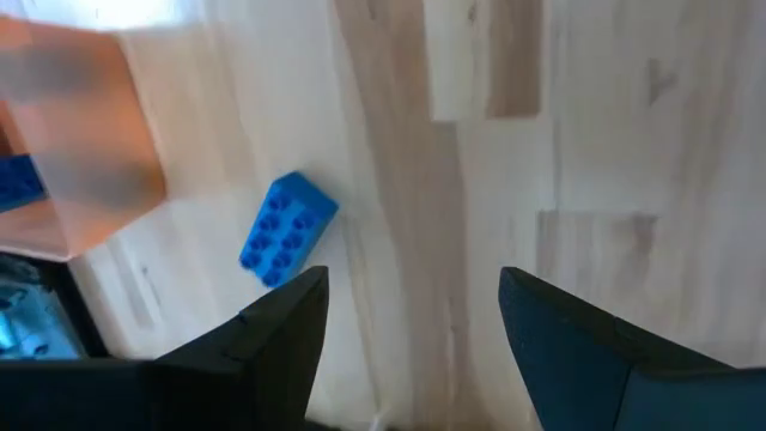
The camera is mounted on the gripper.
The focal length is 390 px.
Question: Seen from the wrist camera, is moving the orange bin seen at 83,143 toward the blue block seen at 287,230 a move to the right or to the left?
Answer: Right.

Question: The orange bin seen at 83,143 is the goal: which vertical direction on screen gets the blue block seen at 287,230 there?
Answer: Up.

